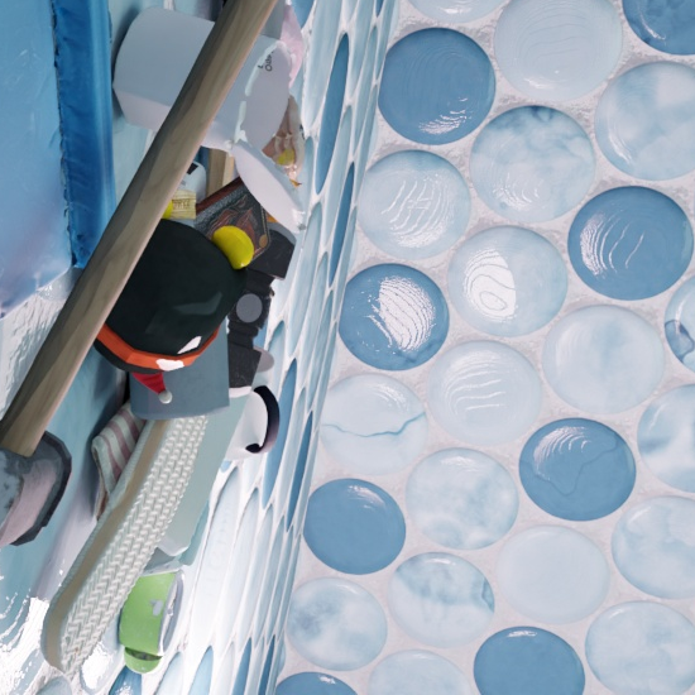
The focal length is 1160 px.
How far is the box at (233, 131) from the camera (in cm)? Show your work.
Edges: (113, 78), (304, 207)
Real size across the view ≈ 14.2 cm
Apparent size = √((304 − 113)² + (207 − 78)²) = 230 px
Depth = focal length × real size ÷ apparent size = 1160 × 14.2 ÷ 230 = 71.6 cm
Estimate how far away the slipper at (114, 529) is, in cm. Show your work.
Edges: (191, 417), (54, 670)
Real size across the view ≈ 21.3 cm
Apparent size = √((191 − 54)² + (670 − 417)²) = 288 px
Depth = focal length × real size ÷ apparent size = 1160 × 21.3 ÷ 288 = 85.8 cm
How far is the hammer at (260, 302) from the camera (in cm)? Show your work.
Edges: (276, 224), (237, 388)
Real size across the view ≈ 16.5 cm
Apparent size = √((276 − 237)² + (388 − 224)²) = 169 px
Depth = focal length × real size ÷ apparent size = 1160 × 16.5 ÷ 169 = 113.3 cm
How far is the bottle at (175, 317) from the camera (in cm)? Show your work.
Edges: (181, 220), (153, 419)
Real size across the view ≈ 14.5 cm
Apparent size = √((181 − 153)² + (419 − 220)²) = 201 px
Depth = focal length × real size ÷ apparent size = 1160 × 14.5 ÷ 201 = 83.7 cm
